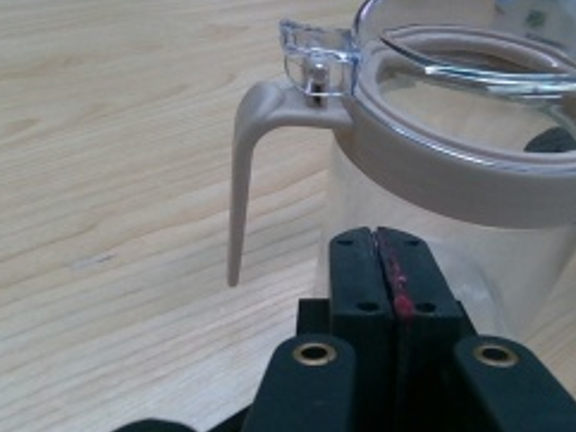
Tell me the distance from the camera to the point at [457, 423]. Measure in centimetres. 7.0
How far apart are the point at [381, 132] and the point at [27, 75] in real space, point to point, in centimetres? 26.8
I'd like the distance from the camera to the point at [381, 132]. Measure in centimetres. 12.0
